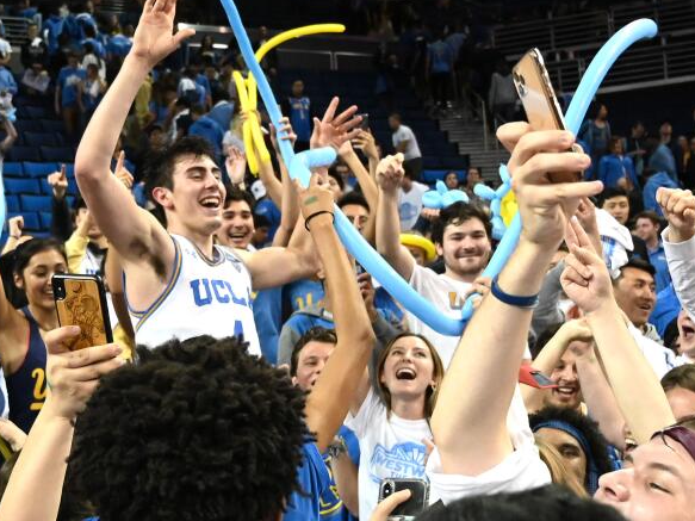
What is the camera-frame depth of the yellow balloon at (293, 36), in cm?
644.9
